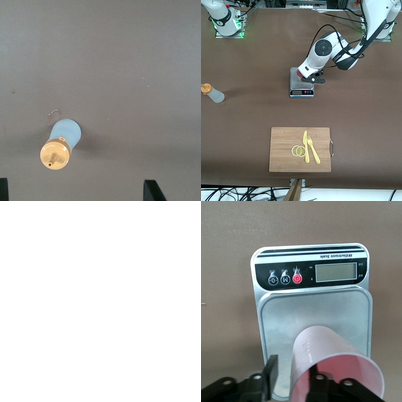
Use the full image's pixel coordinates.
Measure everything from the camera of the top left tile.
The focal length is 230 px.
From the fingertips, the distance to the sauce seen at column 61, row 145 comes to 253 millimeters.
